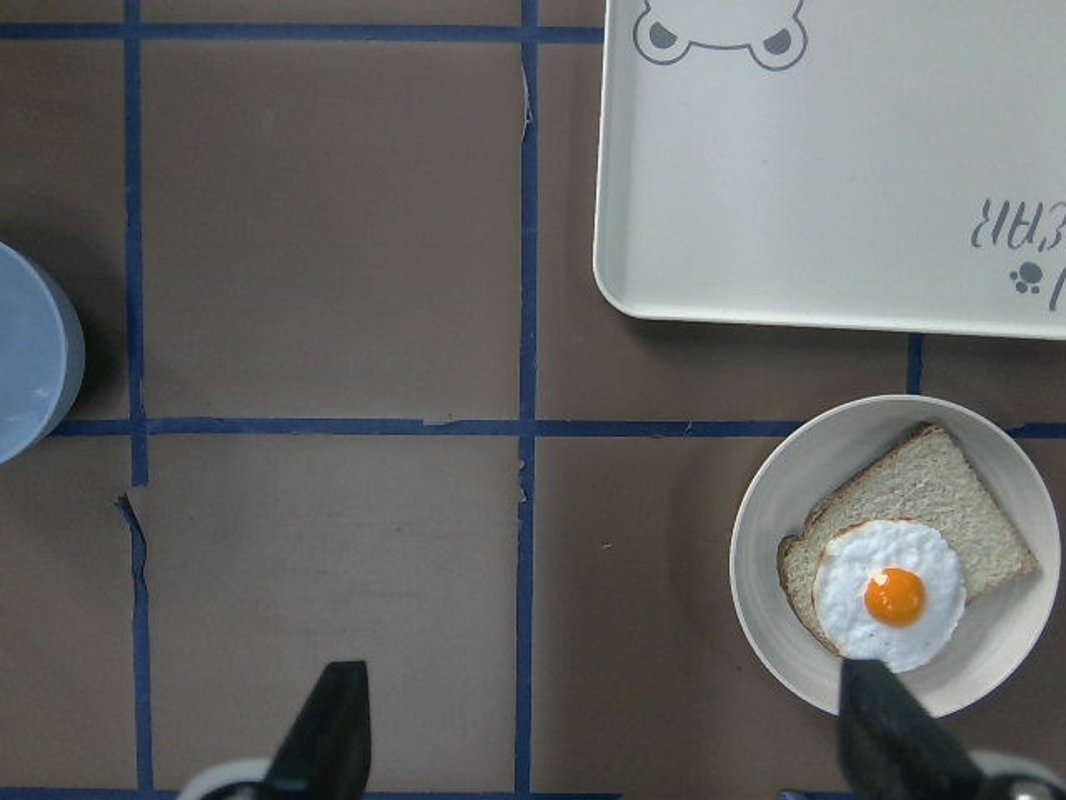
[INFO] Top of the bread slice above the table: 2.3 cm.
